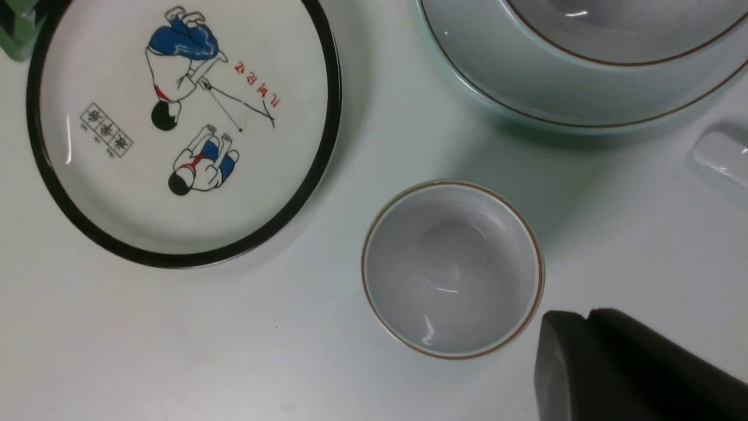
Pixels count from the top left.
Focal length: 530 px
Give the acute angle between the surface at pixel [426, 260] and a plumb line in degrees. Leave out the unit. 84
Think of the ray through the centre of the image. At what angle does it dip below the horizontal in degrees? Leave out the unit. 79
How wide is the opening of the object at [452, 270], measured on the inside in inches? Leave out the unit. 2.6
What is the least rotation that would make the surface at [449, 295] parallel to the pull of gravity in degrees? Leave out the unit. 71
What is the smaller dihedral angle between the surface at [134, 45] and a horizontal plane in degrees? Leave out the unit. 3
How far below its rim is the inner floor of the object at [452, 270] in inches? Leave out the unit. 2.7
